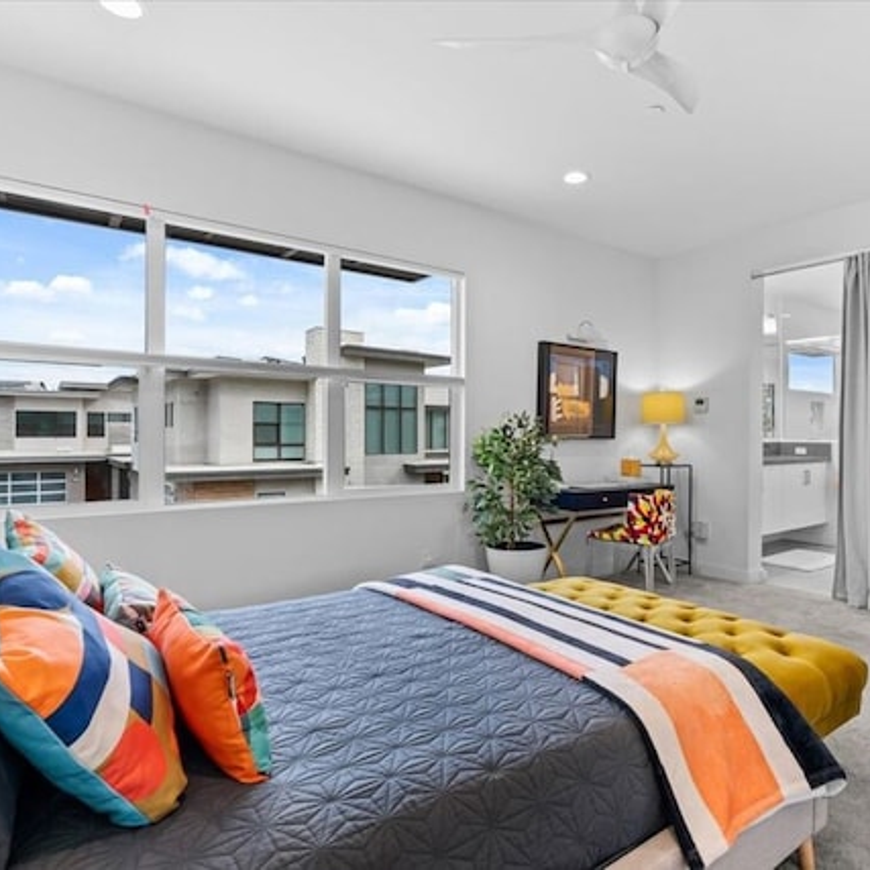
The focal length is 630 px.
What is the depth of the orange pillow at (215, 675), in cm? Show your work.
Opposite edges: (170, 592), (248, 784)
Physical size ≈ 37.3 cm
Apparent size = sqrt((248 - 170)^2 + (784 - 592)^2) = 207 px
Distance from the camera = focal length * physical size / apparent size = 630 * 37.3 / 207 = 113.5 cm
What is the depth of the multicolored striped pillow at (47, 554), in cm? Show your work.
Opposite edges: (5, 522), (100, 590)
Physical size ≈ 28.0 cm
Apparent size = sqrt((100 - 5)^2 + (590 - 522)^2) = 117 px
Distance from the camera = focal length * physical size / apparent size = 630 * 28.0 / 117 = 150.8 cm
